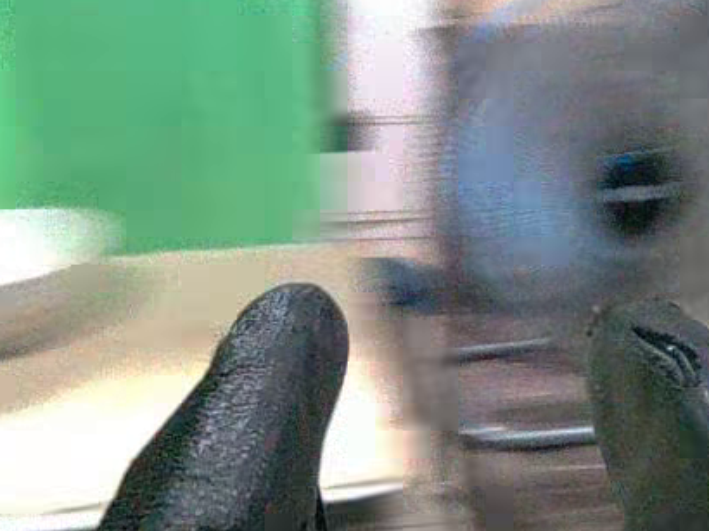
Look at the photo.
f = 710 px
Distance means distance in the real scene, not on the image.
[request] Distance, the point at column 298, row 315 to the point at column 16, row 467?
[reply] 32.0 cm
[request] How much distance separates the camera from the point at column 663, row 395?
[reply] 7.2 cm
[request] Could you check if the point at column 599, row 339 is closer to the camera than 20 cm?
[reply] yes
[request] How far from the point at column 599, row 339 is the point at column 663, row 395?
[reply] 2.1 cm
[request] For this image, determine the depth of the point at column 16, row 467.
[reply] 35.1 cm
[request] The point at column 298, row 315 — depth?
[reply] 8.7 cm
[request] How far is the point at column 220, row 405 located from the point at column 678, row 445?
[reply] 4.6 cm
